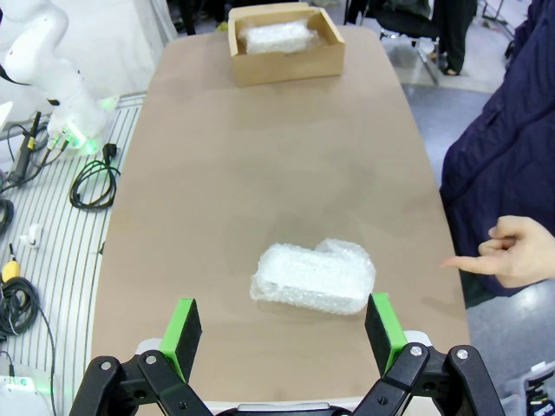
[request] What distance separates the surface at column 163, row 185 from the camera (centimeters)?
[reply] 55.2
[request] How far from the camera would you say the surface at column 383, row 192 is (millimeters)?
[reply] 520
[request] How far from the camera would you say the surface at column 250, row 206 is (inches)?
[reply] 20.5
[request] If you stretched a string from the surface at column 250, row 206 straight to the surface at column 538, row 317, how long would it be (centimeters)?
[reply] 163.6
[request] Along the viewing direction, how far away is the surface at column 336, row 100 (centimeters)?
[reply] 63.0
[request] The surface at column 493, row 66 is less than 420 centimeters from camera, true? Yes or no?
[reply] Yes
